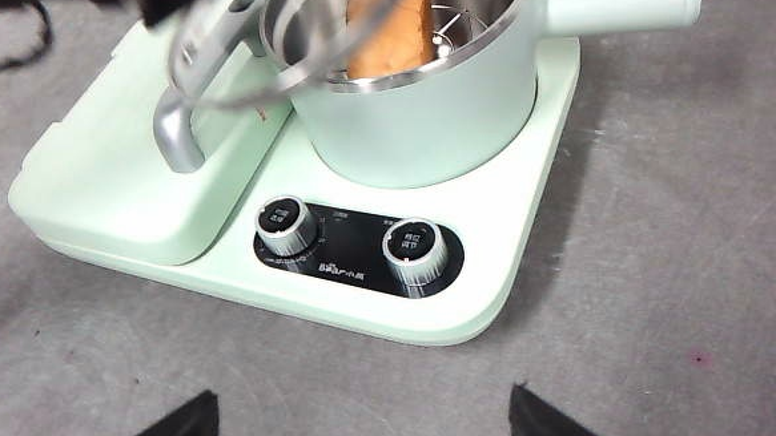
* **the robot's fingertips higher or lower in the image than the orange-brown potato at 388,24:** Lower.
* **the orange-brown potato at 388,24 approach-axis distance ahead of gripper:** 0.274 metres.
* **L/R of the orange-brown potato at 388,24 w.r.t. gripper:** Right.
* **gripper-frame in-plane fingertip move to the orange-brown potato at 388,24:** 0.015 metres right, 0.076 metres up.
